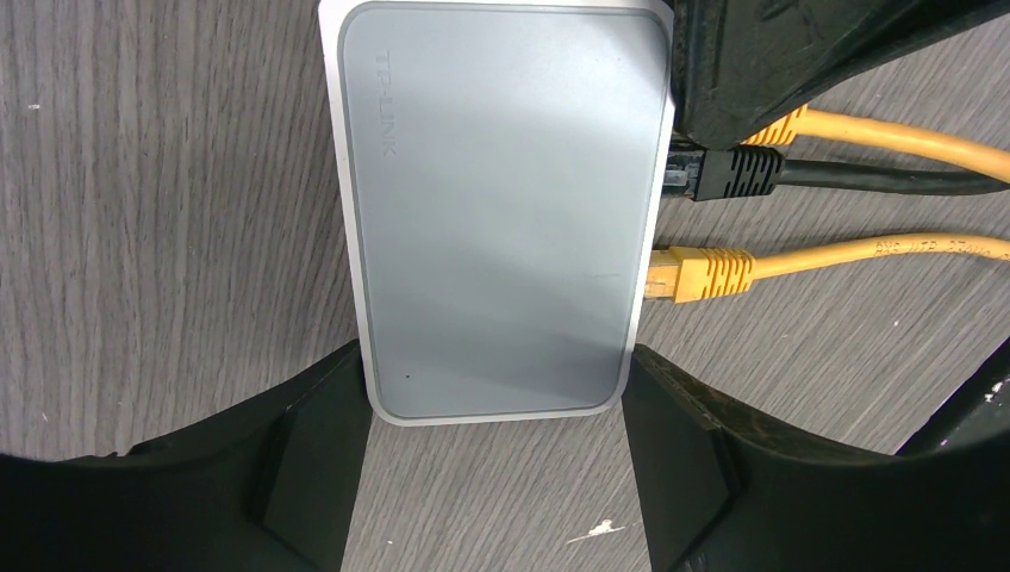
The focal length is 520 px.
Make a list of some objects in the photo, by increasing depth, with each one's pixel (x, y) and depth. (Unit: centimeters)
- yellow ethernet cable: [927, 149], 12.7 cm
- yellow ethernet cable: [679, 274], 13.4 cm

